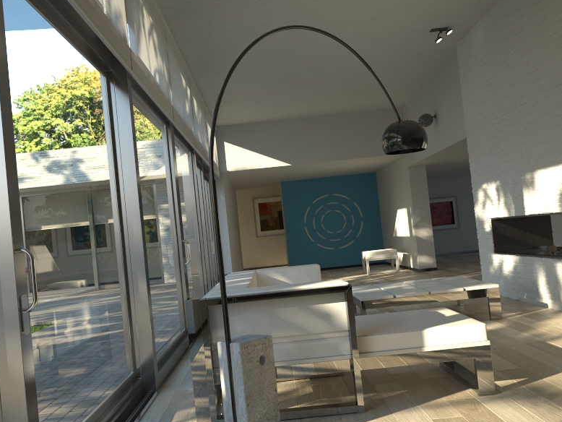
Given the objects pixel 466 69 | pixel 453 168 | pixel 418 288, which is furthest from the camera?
pixel 453 168

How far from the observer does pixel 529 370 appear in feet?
12.3

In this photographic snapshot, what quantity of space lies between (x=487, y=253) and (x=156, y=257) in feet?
14.3

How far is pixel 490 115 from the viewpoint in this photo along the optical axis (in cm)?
703

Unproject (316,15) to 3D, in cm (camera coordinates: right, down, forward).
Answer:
(35, -193, 635)

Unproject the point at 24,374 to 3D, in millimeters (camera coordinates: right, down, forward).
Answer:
(-901, 574, 2226)

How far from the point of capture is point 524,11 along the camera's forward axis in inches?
233

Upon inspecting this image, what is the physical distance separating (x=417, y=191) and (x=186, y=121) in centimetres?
595

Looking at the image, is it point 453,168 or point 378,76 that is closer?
point 378,76

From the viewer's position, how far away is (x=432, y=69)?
30.1ft

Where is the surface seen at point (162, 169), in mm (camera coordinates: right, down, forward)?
(-1026, -361, 5542)

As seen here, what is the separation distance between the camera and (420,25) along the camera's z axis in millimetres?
7040

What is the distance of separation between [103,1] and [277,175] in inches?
395

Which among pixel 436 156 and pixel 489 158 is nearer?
pixel 489 158

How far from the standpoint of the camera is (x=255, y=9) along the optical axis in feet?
19.7

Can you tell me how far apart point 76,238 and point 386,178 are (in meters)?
11.5

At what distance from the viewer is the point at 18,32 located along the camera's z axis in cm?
263

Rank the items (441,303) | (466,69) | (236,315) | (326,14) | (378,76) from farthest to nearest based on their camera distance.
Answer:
(378,76) → (466,69) → (441,303) → (326,14) → (236,315)

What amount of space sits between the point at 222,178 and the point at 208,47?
4976 mm

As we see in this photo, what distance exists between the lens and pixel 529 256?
21.0ft

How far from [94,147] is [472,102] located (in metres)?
5.20

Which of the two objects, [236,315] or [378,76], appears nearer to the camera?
[236,315]

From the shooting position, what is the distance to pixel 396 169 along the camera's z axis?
42.4ft
